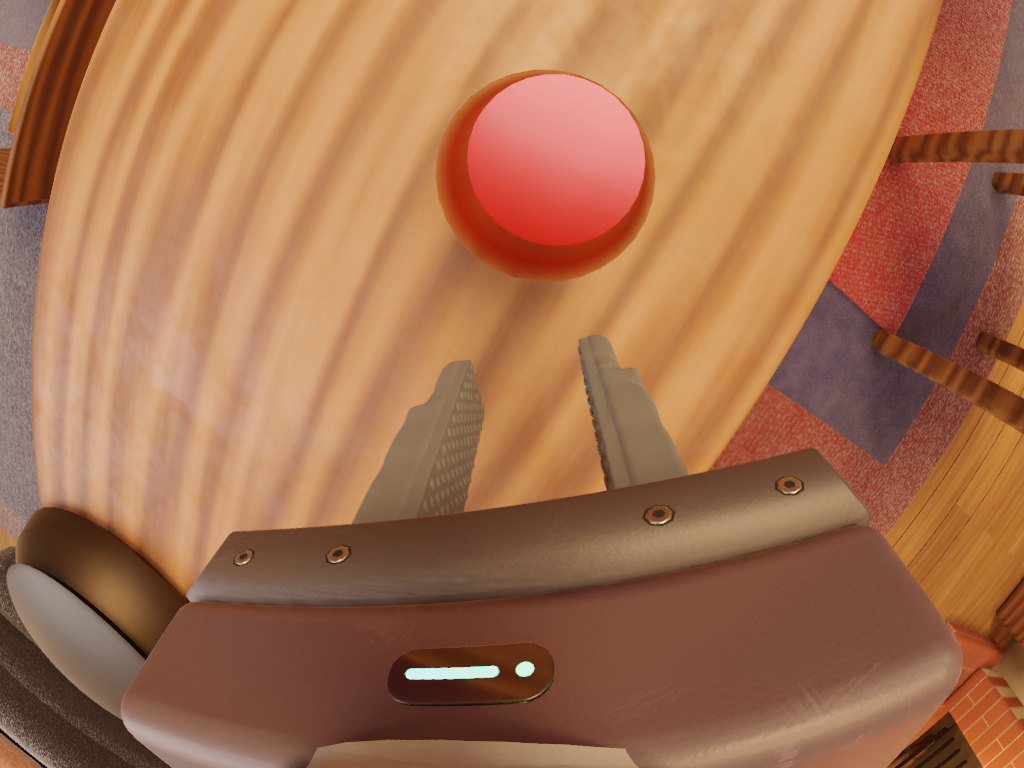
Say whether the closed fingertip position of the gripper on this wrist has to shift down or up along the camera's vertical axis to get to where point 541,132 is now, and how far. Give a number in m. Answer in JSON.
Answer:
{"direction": "up", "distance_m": 0.058}

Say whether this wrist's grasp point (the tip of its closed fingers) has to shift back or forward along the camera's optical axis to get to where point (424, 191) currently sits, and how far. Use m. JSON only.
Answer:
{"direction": "forward", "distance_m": 0.092}

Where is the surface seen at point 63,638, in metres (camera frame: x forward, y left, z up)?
(0.341, 0.529, -0.300)

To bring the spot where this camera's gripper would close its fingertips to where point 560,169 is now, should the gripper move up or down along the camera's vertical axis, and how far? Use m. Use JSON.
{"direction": "up", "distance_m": 0.050}

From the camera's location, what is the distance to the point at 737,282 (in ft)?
0.959

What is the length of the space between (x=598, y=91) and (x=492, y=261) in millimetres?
70

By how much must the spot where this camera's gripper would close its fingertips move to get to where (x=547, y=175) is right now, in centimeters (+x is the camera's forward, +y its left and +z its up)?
(-7.5, -0.2, 4.8)

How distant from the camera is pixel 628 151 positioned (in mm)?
108

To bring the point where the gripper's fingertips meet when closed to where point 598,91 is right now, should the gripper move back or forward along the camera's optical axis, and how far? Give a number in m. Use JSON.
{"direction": "back", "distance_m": 0.082}

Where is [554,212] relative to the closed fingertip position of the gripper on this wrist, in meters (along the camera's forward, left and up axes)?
(-0.072, -0.004, 0.039)

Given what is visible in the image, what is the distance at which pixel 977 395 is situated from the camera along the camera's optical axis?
0.473 metres

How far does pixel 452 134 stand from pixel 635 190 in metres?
0.065

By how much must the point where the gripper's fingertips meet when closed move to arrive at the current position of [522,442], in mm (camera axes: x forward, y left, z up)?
(148, 0, -43)

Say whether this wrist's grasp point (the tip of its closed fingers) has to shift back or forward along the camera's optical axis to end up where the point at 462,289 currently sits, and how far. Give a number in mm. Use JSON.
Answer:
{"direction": "forward", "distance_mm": 113}

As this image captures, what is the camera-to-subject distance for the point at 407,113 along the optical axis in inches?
10.24

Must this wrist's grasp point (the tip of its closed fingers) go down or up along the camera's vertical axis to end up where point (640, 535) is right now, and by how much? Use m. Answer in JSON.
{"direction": "down", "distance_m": 0.023}

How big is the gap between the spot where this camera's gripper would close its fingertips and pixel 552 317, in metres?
0.126

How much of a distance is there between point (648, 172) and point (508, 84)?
0.170ft

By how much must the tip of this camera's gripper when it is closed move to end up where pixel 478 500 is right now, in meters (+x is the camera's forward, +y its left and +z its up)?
(0.165, 0.031, -0.088)

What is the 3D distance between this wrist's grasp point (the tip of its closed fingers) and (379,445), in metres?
0.188
